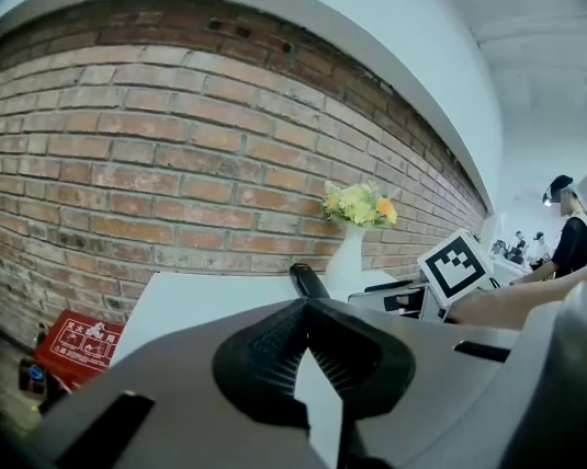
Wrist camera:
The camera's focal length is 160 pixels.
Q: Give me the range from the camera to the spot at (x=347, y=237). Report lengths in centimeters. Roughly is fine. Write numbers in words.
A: Forty-three centimetres
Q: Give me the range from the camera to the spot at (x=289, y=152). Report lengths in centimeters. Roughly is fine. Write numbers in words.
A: Thirty-eight centimetres
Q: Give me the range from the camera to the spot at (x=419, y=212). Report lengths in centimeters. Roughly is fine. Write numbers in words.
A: Sixty-seven centimetres
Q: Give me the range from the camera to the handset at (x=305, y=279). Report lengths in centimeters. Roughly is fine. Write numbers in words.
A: Forty-two centimetres
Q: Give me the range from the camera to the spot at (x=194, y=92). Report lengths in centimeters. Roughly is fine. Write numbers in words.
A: Twenty-five centimetres
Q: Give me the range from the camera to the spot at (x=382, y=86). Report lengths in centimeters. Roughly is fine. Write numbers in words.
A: Thirty-nine centimetres
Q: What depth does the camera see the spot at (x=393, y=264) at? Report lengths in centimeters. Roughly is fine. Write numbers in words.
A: Seventy centimetres
